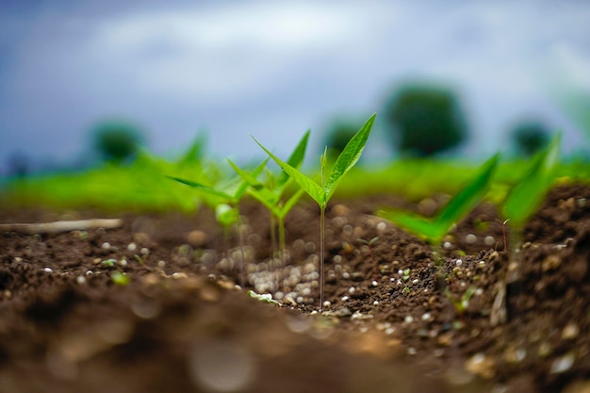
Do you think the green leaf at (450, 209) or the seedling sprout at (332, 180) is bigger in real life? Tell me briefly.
Larger one: the seedling sprout.
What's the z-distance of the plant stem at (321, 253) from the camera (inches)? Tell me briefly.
Somewhere near 16.3 in.
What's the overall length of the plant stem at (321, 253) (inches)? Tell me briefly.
Probably 2.1 in.
